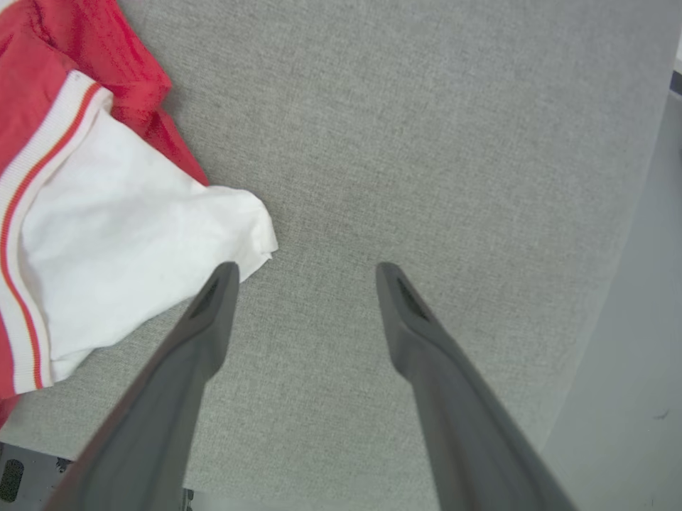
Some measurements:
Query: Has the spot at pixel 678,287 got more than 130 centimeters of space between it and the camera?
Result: No
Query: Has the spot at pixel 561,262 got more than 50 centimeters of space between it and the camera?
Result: No
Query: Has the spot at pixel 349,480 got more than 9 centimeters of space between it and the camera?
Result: Yes
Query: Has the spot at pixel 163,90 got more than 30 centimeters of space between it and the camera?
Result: No
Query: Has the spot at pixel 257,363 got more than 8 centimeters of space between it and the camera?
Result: Yes
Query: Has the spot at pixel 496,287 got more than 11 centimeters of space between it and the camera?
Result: Yes
